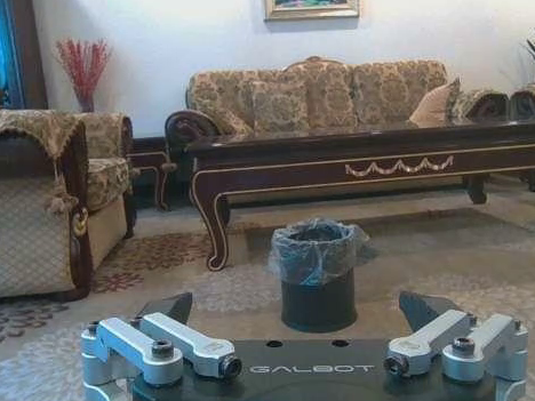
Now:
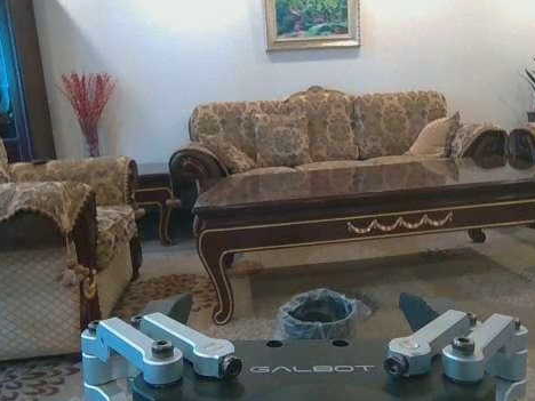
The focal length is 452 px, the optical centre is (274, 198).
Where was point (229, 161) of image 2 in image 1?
[226, 125]
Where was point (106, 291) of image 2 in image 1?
[98, 239]
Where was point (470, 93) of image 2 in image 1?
[470, 65]
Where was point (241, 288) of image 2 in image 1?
[237, 243]
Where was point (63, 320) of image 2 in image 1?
[52, 255]
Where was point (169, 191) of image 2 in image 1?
[165, 155]
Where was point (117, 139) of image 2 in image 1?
[113, 110]
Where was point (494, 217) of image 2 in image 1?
[495, 162]
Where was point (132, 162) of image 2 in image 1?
[126, 119]
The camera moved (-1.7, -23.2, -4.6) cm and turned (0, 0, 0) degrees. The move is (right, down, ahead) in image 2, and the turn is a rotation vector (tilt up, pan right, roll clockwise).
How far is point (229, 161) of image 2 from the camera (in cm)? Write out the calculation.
Match in image 1: (226, 125)
Lens distortion: small
Without the rotation = (226, 125) rotated by (0, 0, 0) degrees = (226, 125)
Parallax in y = 125 − 161 = -36 px
Pixels from centre = 125 − 198 = -73 px
Depth = (focal length × move down − pixels from centre × move ahead) ÷ parallax = (452 × (-23.2) − (-73) × (-4.6)) ÷ (-36) = (-10486.4 − 335.8) ÷ (-36) = -10822.2 ÷ (-36) = 300.6 cm
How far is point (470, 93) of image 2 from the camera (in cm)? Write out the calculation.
Match in image 1: (470, 65)
Lens distortion: small
Without the rotation = (470, 65) rotated by (0, 0, 0) degrees = (470, 65)
Parallax in y = 65 − 93 = -28 px
Pixels from centre = 65 − 198 = -133 px
Depth = (focal length × move down − pixels from centre × move ahead) ÷ parallax = (452 × (-23.2) − (-133) × (-4.6)) ÷ (-28) = (-10486.4 − 611.8) ÷ (-28) = -11098.2 ÷ (-28) = 396.4 cm
